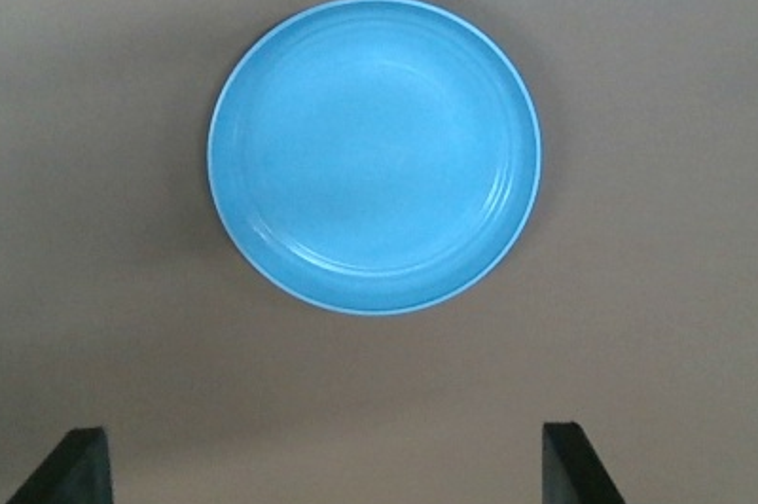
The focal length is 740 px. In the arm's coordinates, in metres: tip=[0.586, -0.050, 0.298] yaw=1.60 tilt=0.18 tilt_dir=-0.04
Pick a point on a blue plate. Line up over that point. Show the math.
Blue plate: at (376, 137)
Where the gripper would land: (360, 126)
Error right in the picture ≈ 0.010 m
Error up in the picture ≈ -0.007 m
Picture right, in the arm's axes = (cos(yaw), sin(yaw)) = (cos(1.60), sin(1.60)) = (-0.029, 1.000)
Picture up, in the arm's axes = (-sin(yaw), cos(yaw)) = (-1.000, -0.029)
Move = error right × picture right + error up × picture up = 0.010 × (-0.029, 1.000) + (-0.007) × (-1.000, -0.029) = (0.007, 0.010) m
Goal = tip + move = (0.586, -0.050) + (0.007, 0.010) = (0.593, -0.040) m
Length of the move = √(0.007² + 0.010²) = 0.012 m
Already lined up (within 0.02 m)? 0.012 < 0.02, so yes
